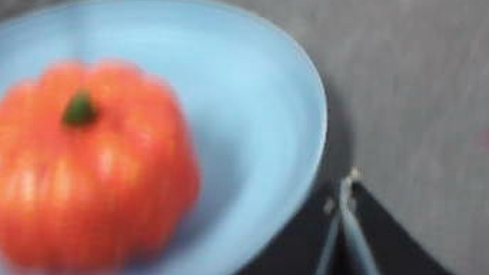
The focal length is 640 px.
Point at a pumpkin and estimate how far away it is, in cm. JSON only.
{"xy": [80, 175], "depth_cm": 20.7}
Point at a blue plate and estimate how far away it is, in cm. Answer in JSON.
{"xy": [246, 82], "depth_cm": 32.0}
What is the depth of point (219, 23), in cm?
33.7
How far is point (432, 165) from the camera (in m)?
0.283
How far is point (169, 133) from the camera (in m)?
0.229
